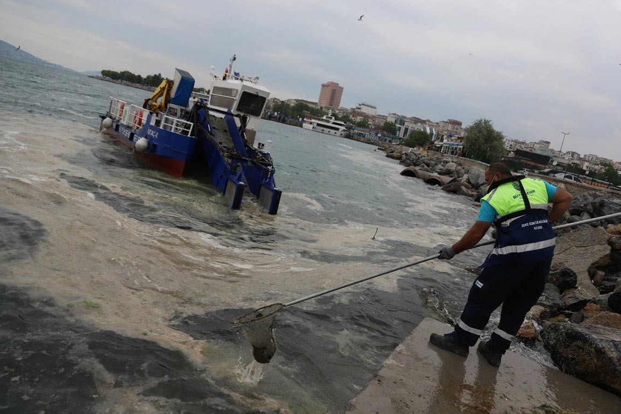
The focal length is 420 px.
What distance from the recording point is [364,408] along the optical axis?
2871 millimetres

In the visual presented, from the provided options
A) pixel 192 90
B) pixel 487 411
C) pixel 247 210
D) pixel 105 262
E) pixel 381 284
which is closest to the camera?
pixel 487 411

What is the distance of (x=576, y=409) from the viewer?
129 inches

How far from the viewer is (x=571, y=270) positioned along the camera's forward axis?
7.95 metres

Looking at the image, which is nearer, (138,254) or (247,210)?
(138,254)

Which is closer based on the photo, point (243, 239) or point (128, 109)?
point (243, 239)

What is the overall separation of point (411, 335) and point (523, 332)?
2035mm

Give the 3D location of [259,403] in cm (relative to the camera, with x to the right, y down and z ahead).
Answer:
(-40, 155, 329)

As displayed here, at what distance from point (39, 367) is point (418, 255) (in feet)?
27.4

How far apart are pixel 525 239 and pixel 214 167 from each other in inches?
458

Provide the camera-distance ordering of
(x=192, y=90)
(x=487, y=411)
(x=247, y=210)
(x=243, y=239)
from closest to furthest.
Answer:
(x=487, y=411) → (x=243, y=239) → (x=247, y=210) → (x=192, y=90)

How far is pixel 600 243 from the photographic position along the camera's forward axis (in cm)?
952

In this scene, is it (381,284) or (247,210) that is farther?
(247,210)

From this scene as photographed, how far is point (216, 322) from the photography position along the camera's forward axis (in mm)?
4645

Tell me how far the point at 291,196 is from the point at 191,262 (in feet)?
30.4

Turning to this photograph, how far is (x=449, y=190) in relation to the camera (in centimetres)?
3080

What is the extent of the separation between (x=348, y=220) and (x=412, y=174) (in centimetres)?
2643

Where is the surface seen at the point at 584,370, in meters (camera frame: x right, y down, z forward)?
(2.60, 1.55, 3.93)

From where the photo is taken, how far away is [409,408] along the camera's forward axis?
116 inches

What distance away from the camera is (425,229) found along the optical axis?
47.3 ft

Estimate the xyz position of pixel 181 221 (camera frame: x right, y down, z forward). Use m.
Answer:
(-2.77, 0.32, 9.05)

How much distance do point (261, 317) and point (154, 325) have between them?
1313mm

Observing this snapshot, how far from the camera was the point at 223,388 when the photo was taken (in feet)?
11.2
